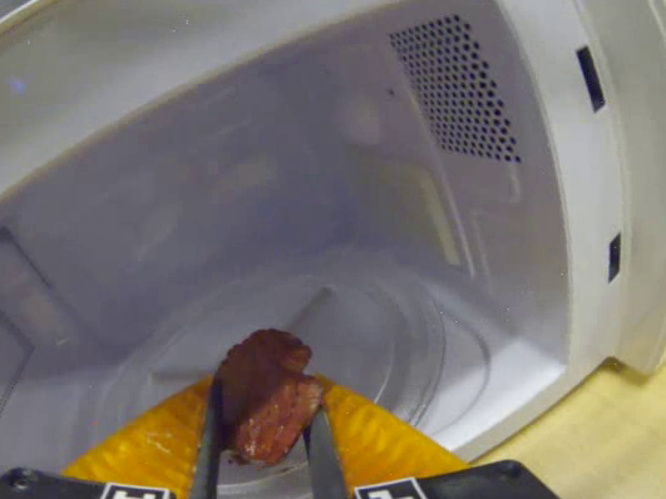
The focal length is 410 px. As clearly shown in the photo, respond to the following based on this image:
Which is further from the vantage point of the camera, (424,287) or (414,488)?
(424,287)

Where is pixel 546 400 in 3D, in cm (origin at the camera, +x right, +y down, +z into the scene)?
(12.2, 9.3, 18.3)

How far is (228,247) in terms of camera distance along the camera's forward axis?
32.5 cm

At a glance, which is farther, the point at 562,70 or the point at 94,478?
the point at 562,70

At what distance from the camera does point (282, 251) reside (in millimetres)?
341

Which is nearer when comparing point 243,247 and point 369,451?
point 369,451

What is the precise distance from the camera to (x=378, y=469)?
3.20 inches

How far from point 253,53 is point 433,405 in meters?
0.209

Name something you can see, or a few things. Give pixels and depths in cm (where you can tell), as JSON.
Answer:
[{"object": "food", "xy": [267, 394], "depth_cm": 11.0}, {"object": "round glass turntable", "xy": [365, 351]}]

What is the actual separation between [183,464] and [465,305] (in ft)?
0.604

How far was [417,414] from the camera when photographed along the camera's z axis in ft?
0.658

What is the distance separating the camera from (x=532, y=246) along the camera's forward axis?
0.148m

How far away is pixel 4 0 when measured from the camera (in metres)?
0.303

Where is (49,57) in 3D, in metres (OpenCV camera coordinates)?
(-0.044, -0.036, 0.045)

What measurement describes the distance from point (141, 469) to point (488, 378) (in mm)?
184

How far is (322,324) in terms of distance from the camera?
26.9cm

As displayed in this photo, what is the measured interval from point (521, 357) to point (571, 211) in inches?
4.37

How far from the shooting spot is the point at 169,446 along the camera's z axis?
85 millimetres
